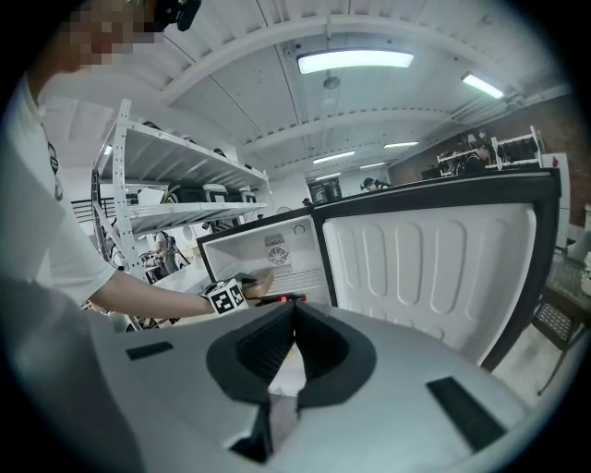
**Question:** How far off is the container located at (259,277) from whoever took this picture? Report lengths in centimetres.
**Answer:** around 53.8 cm

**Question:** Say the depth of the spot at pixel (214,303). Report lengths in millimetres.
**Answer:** around 307 mm

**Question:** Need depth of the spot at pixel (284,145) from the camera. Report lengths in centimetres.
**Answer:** around 300.9 cm

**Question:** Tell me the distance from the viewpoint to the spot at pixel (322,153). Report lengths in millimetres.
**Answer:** around 3866 mm

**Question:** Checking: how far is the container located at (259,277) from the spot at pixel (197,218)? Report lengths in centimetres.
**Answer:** around 97.0 cm

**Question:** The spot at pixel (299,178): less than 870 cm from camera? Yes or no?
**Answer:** yes

